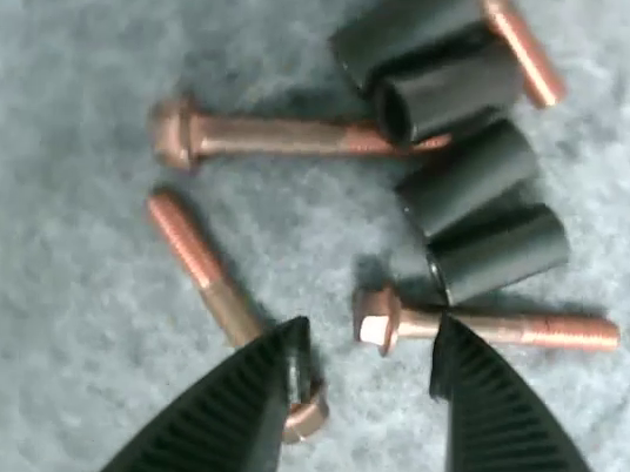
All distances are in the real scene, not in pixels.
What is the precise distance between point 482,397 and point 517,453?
0.015 meters

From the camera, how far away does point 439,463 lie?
6.04 inches

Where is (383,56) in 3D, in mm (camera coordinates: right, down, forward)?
(16, -42, 122)

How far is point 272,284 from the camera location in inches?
5.73

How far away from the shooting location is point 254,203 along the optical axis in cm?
14.2

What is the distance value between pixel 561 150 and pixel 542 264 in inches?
1.28

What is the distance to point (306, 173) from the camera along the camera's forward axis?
0.141 meters

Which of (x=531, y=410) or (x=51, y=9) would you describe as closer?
(x=531, y=410)

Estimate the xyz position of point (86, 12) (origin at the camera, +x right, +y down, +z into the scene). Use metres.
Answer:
(-0.055, -0.055, 0.134)

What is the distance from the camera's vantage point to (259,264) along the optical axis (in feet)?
0.474

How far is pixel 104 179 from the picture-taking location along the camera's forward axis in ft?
0.461

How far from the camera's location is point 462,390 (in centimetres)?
9.9

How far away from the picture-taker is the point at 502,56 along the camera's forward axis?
123 millimetres

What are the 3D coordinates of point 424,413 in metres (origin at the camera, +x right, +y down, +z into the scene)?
(0.032, 0.051, 0.151)

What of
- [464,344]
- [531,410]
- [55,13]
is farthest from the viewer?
[55,13]

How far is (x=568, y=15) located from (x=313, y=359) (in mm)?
114

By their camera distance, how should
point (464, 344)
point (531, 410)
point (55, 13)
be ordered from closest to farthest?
point (531, 410), point (464, 344), point (55, 13)

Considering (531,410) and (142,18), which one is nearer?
(531,410)

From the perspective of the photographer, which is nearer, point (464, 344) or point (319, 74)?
point (464, 344)

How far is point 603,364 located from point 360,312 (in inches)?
2.94

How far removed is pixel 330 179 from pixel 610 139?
7.7 centimetres

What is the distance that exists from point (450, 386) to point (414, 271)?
4.8 cm

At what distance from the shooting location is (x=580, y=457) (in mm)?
82
